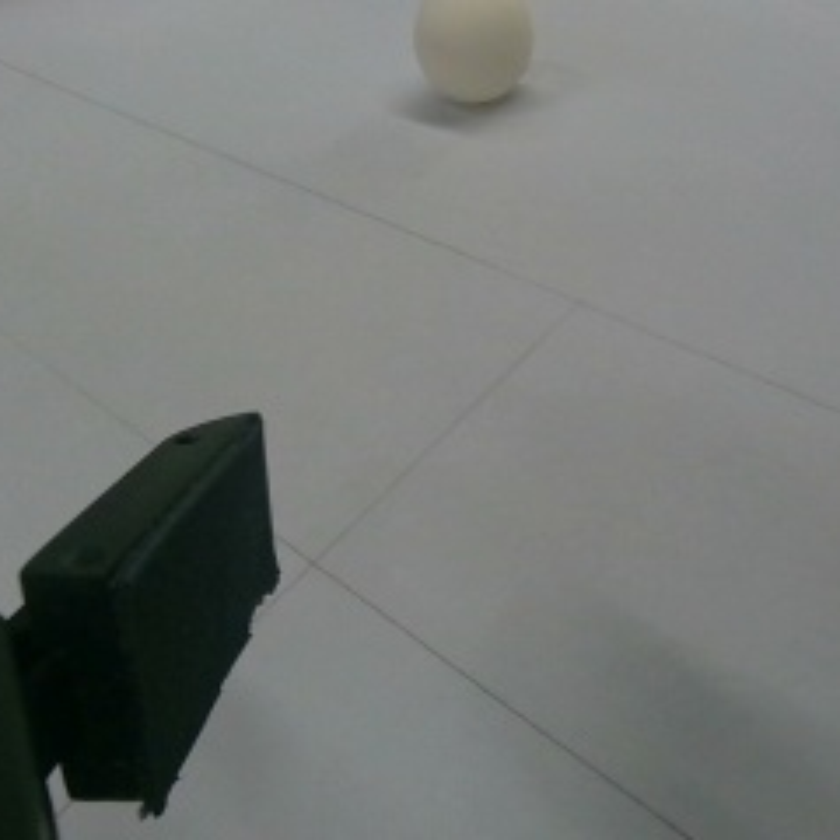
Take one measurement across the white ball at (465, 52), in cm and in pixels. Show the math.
Real size: about 3.6 cm
Opposite edges: (418, 52), (530, 52)
Size in the image = 530 - 418 = 112 px
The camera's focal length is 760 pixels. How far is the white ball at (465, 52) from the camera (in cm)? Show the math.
Distance = focal length * real size / size in the image = 760 * 3.6 / 112 = 24.4 cm
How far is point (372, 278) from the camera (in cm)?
20.4
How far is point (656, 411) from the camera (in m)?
0.17
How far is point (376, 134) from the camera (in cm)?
25.7
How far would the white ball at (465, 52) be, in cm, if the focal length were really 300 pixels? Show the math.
Distance = focal length * real size / size in the image = 300 * 3.6 / 112 = 9.6 cm
